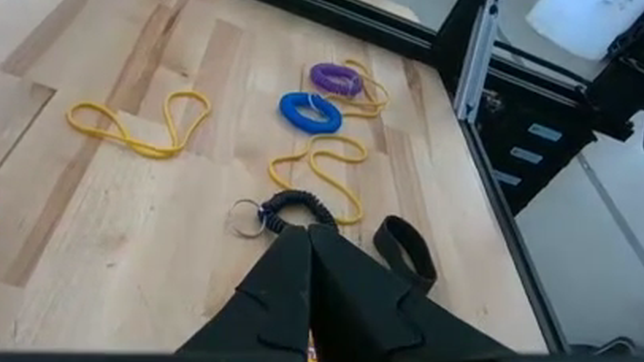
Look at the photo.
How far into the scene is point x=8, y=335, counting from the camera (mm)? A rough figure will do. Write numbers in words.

Two hundred fourteen millimetres.

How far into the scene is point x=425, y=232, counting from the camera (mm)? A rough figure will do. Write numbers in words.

Three hundred ninety-seven millimetres.

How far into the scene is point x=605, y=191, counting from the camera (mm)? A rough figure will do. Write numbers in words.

Two thousand six hundred fifty-eight millimetres.

